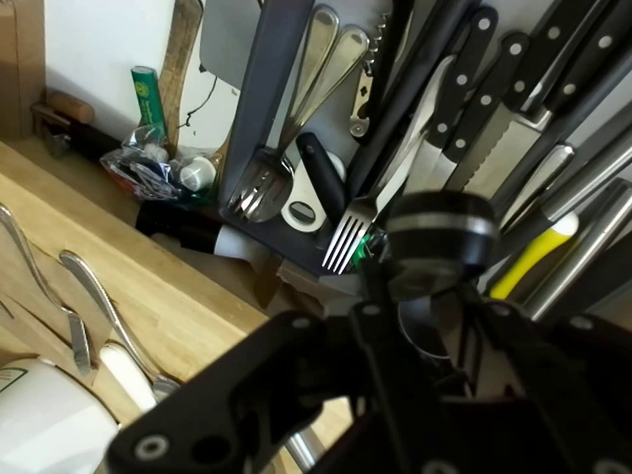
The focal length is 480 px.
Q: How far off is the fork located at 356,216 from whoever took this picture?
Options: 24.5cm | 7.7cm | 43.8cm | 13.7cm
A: 43.8cm
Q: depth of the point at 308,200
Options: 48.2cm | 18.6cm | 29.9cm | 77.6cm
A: 48.2cm
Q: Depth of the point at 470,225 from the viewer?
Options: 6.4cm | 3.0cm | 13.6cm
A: 13.6cm
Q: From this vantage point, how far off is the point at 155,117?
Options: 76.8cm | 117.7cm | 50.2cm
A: 50.2cm
